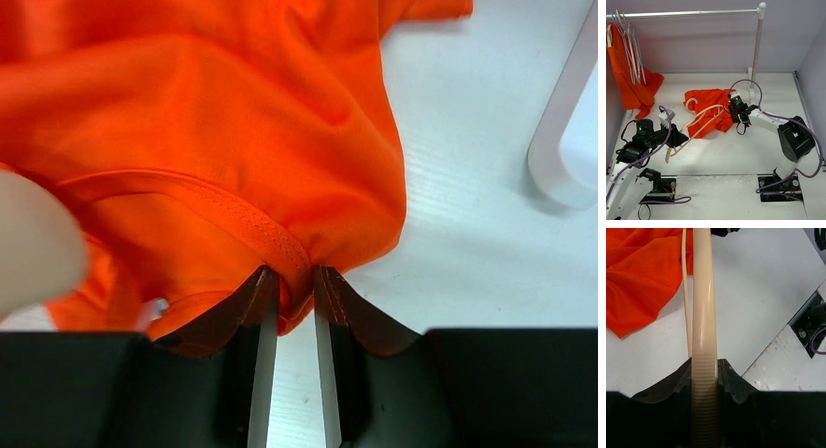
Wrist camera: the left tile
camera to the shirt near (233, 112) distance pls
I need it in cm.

roughly 15.9 centimeters

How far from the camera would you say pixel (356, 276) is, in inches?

roughly 7.5 inches

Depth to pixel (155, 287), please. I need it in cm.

roughly 17.7 centimeters

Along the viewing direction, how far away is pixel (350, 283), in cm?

roughly 11.6 centimeters

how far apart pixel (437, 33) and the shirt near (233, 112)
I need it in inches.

roughly 4.0 inches

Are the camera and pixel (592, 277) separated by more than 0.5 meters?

no

